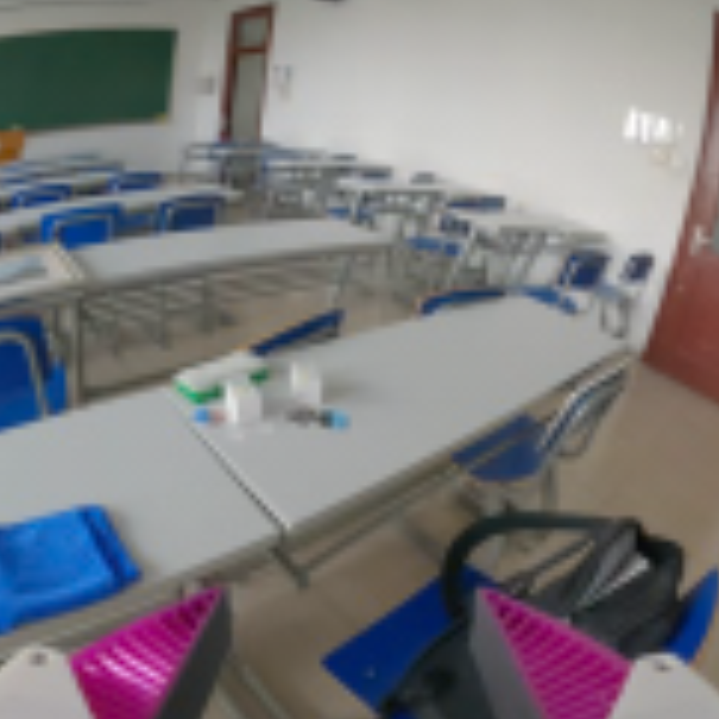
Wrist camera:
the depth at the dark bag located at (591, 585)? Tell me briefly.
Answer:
It's 2.1 feet away.
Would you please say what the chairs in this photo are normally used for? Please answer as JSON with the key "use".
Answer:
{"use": "sitting on"}
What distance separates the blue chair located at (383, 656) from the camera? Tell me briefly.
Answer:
I'd say 2.7 feet.
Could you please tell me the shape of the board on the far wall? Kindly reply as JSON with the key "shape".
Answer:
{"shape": "rectangular"}
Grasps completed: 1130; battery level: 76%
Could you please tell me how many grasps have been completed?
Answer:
1130 grasps
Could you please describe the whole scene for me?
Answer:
The photo shows a room with white walls, rows of pale desks and many chairs. A few small items sit on the nearest desk, along with a folded piece of cloth to the left, and a bag rests on a seat in the foreground. The pink, ridged jaws of a gripper are visible along the bottom edge.
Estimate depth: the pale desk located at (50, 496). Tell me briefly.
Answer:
Close to 2.0 feet.
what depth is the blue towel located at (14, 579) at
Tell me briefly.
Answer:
Somewhere near 1.5 feet.
